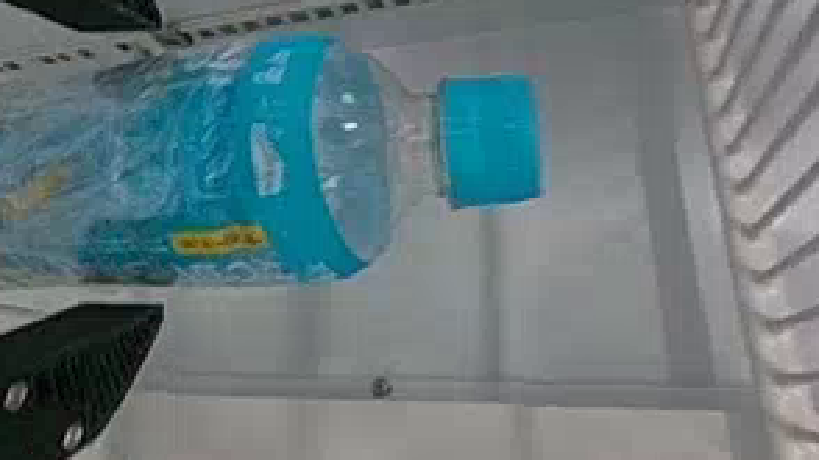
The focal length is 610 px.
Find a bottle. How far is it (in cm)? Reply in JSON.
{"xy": [218, 165], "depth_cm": 13.0}
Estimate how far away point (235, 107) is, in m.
0.13
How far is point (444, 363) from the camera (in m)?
0.28
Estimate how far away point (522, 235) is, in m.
0.29
